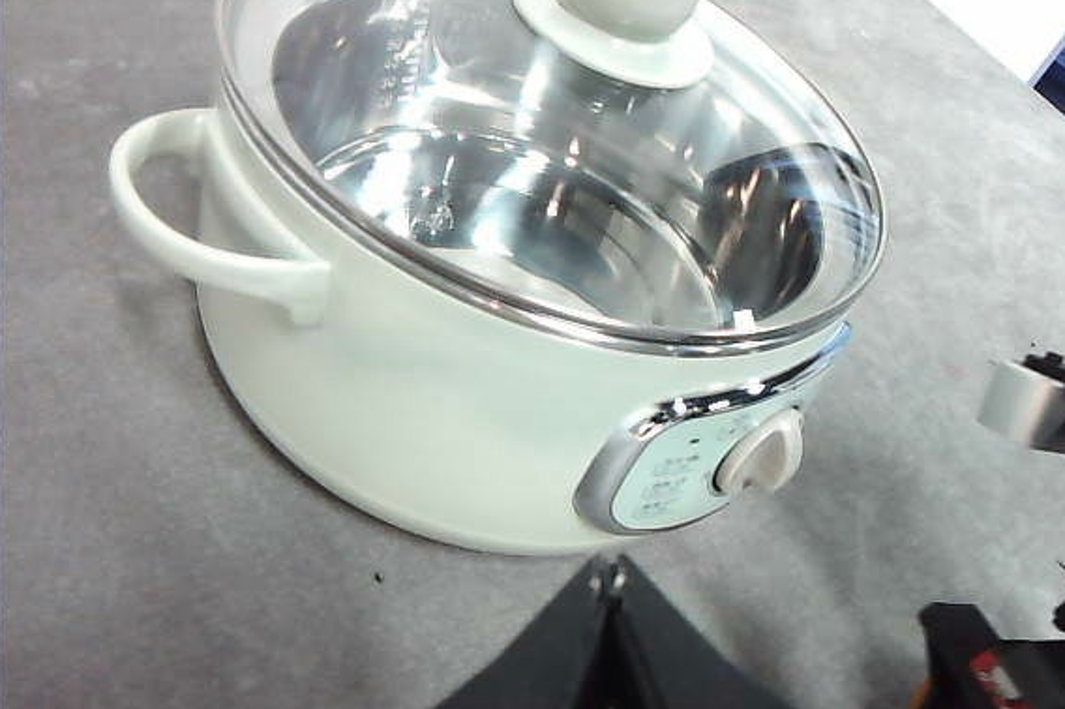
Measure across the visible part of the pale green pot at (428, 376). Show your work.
True span ≈ 22.9 cm
Edge pixels: (150, 258), (880, 258)
Span in pixels = 880 - 150 = 730 px
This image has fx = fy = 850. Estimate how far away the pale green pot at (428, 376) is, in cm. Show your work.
Distance from the camera = focal length · true span / span in pixels = 850 · 22.9 / 730 = 26.7 cm
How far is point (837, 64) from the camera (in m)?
0.769
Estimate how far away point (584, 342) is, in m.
0.232
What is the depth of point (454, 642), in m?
0.311
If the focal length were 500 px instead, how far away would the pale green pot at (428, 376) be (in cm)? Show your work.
Distance from the camera = focal length · true span / span in pixels = 500 · 22.9 / 730 = 15.7 cm
